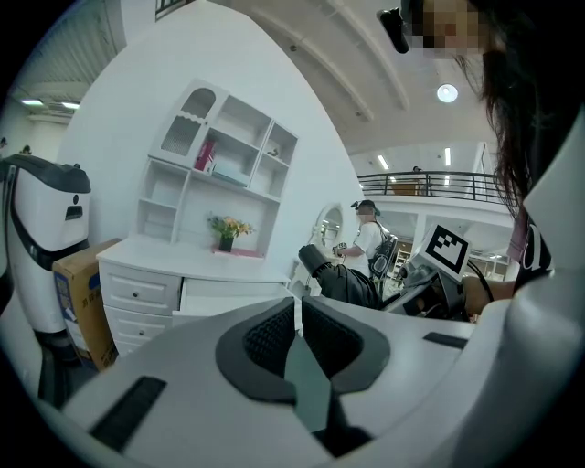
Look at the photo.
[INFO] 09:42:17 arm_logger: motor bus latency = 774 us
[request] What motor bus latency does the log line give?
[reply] The log line gives a motor bus latency of 774 us.
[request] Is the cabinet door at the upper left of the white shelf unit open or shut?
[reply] Shut
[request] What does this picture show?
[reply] It is a fisheye view past a gripper's dark jaws into a large white room with a white desk and hutch, people and some robotic equipment.
[request] Camera distance of the point near (343, 278)?
[reply] Approximately 180 millimeters
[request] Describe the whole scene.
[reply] A gripper with dark textured pads fills the foreground, with a white desk and shelf unit behind it against a tall white wall. A white and black machine and a cardboard box stand on the left, while a person with long dark hair is close by on the right and another person in a cap is further back. An upper level with a black railing can be seen in the background.
[request] Now determine: the spot at (409, 145) or the spot at (216, 292), which is farther from the camera?
[reply] The spot at (409, 145)
